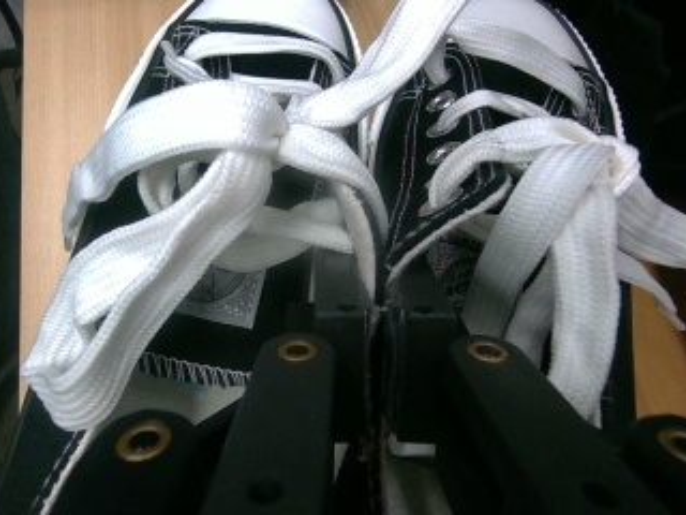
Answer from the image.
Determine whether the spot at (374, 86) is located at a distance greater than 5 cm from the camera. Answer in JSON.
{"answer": true}
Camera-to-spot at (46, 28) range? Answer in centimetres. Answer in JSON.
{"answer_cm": 31.1}
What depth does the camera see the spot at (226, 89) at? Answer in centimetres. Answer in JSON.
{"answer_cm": 8.1}
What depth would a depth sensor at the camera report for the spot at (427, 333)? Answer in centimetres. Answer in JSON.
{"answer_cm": 7.9}
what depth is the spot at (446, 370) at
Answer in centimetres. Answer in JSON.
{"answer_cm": 7.4}
